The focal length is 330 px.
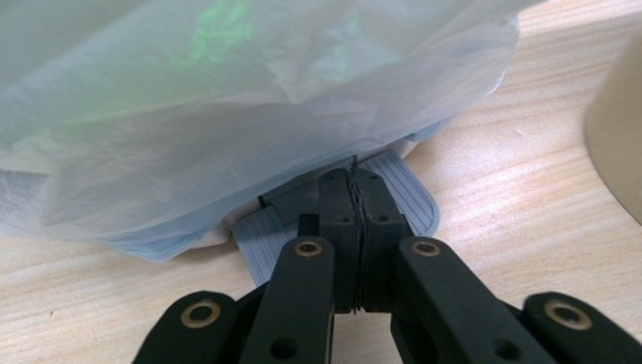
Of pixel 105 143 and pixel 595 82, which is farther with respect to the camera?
pixel 595 82

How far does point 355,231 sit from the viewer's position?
78mm

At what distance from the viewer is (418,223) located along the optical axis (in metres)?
0.093

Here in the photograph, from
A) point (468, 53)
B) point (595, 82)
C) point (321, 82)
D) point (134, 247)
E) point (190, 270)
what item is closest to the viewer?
point (321, 82)

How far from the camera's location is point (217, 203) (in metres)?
0.094

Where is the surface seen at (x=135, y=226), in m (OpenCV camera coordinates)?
(-0.043, 0.011, 0.077)

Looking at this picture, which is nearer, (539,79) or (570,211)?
(570,211)

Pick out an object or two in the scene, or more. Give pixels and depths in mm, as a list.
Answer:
- hanging bag (227, 97): 41 mm

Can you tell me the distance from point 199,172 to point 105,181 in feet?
0.061

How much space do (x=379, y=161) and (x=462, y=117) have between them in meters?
0.070

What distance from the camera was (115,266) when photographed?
0.388ft

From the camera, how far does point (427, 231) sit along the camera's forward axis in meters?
0.091

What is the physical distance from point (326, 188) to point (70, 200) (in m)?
0.059

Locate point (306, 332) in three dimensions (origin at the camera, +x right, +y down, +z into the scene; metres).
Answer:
(-0.002, 0.023, 0.049)

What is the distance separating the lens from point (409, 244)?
0.236 feet

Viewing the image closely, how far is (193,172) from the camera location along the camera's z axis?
7.3cm

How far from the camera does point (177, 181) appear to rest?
0.073 meters

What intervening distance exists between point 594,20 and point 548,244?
17.8cm
